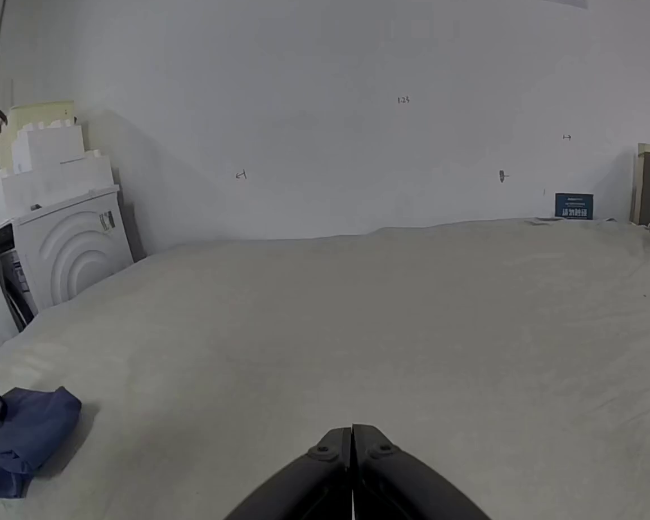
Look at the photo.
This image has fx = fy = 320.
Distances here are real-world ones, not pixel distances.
Input: I'm wondering how far the point at (239,216) is from the point at (552,249).
Output: ~111.2 centimetres
Input: Check the photo: how much farther is the point at (552,249) than the point at (341,328)?
Output: ~18.4 centimetres
Input: Check whether the point at (448,418) lies at a greater depth than the point at (541,72).
Output: no
Input: Depth to the point at (409,278), please.
Output: ~64.2 centimetres
Input: What's the depth of the point at (425,511) in this frame?
Output: ~5.2 centimetres
Input: Estimate depth: the point at (239,216).
Output: ~127.7 centimetres
Input: How far does the point at (425,511) sit from the point at (448,418)?
Output: ~28.4 centimetres
